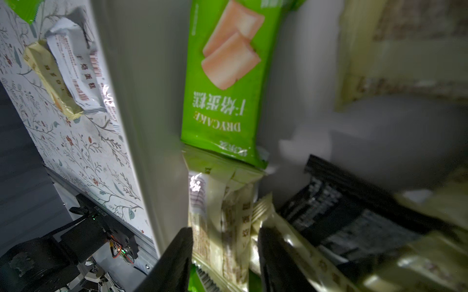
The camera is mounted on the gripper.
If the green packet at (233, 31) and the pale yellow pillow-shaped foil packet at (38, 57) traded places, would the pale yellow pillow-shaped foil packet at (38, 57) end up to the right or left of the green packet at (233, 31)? Right
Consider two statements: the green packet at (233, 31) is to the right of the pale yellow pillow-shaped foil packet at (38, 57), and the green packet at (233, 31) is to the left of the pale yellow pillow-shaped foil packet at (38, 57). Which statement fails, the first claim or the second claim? The second claim
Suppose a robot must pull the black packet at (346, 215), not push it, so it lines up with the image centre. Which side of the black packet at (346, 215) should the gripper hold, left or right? Left
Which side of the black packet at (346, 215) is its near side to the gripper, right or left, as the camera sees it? Left
